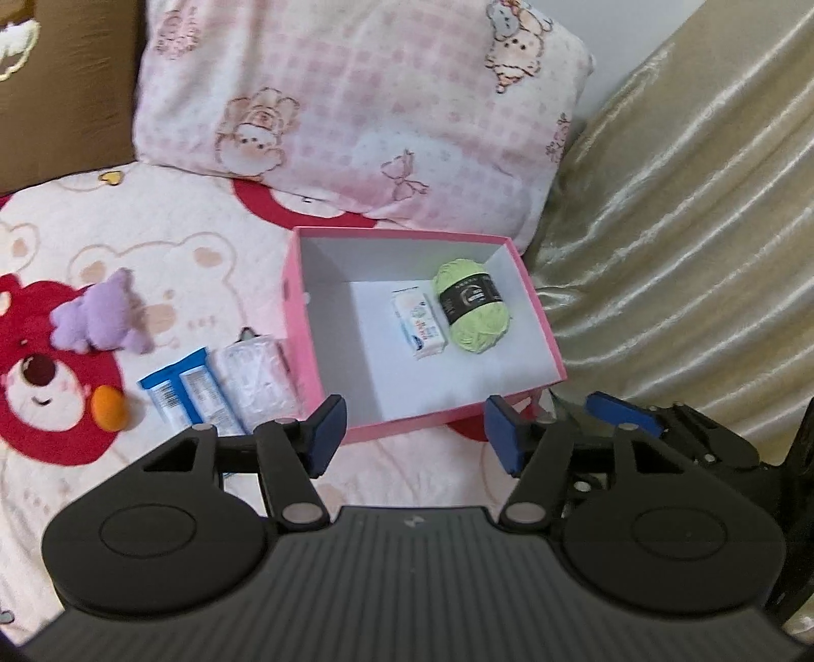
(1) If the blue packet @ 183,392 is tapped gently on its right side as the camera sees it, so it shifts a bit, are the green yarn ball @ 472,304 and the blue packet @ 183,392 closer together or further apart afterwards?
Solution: further apart
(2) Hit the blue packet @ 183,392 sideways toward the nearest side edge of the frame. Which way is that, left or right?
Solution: left
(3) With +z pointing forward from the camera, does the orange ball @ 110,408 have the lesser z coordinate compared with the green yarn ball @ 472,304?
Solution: yes
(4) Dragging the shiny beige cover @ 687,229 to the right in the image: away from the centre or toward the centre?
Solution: away from the centre
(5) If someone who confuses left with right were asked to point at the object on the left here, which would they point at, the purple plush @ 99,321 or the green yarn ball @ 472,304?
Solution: the green yarn ball
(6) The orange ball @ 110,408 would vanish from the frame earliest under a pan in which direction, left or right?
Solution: right
